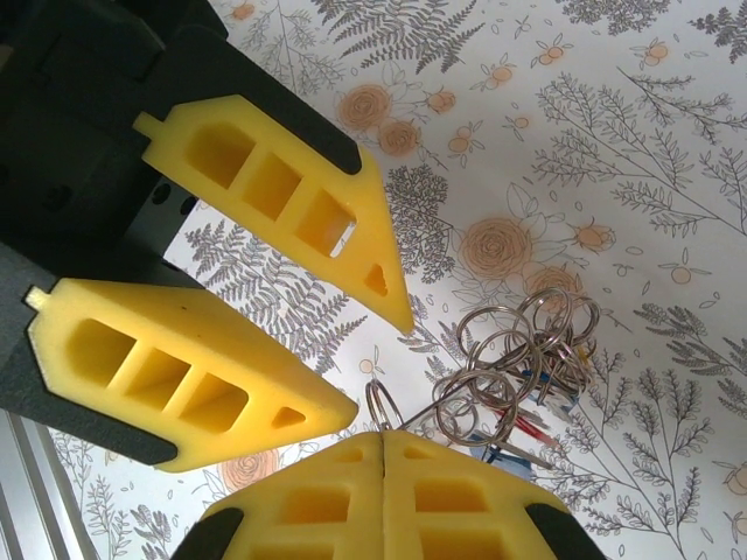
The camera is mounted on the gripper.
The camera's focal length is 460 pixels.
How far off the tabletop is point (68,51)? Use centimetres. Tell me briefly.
Its height is 21.6 cm.

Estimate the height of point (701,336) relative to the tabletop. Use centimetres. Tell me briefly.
It's 0.0 cm up.

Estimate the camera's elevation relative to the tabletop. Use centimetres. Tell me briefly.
It's 26.1 cm up.

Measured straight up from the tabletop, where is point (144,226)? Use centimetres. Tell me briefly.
It's 17.0 cm up.

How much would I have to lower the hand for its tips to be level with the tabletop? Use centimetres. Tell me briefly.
The tips are 16.4 cm up.

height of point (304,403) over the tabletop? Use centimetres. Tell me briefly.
It's 17.1 cm up.

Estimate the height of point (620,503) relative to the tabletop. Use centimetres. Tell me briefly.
It's 0.0 cm up.

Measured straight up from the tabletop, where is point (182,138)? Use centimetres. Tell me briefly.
Its height is 20.4 cm.

